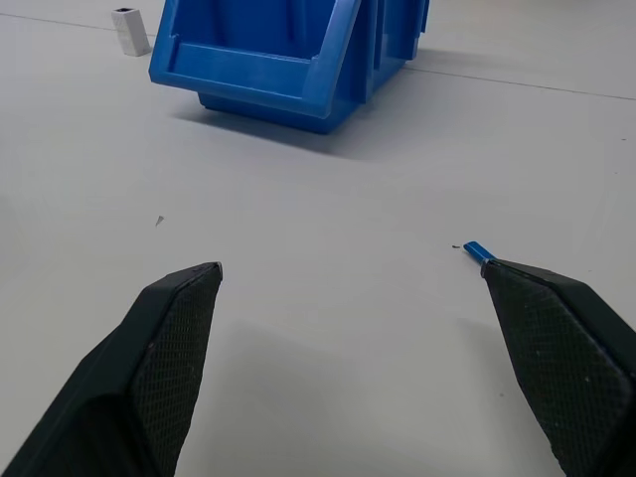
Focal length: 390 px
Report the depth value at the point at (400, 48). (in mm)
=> approximately 266 millimeters
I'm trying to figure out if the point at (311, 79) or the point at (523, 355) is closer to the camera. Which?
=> the point at (523, 355)
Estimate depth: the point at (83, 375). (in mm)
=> approximately 59 millimeters
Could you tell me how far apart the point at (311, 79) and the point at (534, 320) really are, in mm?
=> approximately 154 millimeters
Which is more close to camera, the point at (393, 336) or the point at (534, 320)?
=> the point at (534, 320)
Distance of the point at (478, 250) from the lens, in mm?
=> approximately 143 millimeters
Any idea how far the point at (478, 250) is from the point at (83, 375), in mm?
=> approximately 128 millimeters
